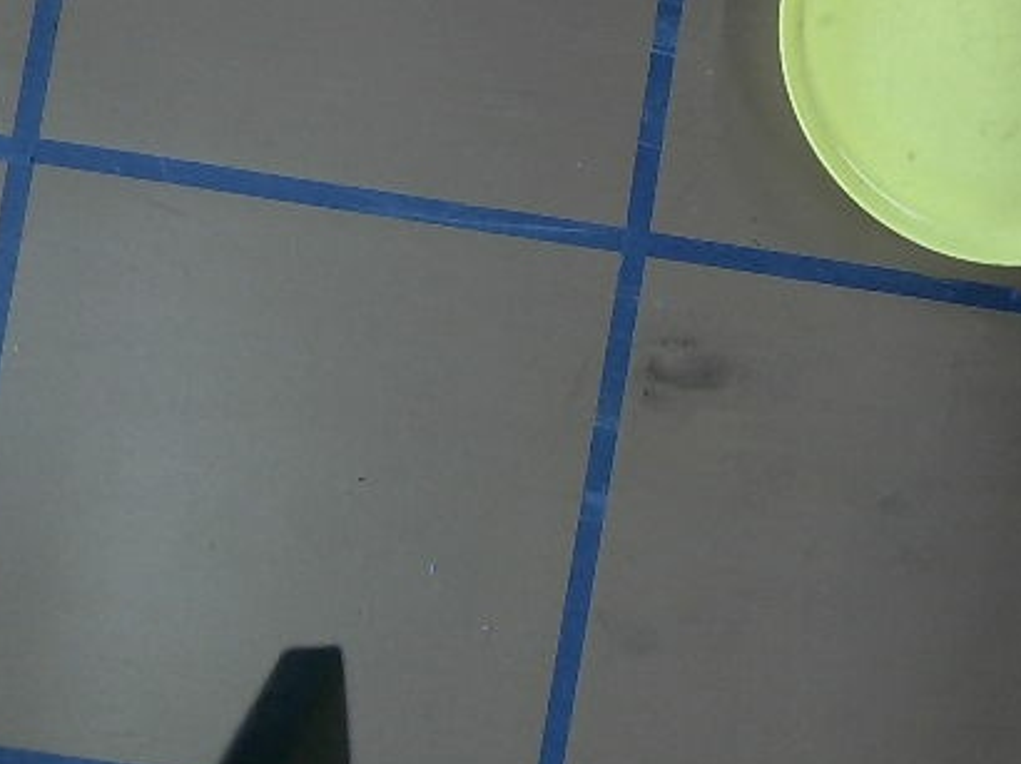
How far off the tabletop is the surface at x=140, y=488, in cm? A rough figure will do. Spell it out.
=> zero centimetres
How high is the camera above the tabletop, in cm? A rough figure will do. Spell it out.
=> forty-six centimetres
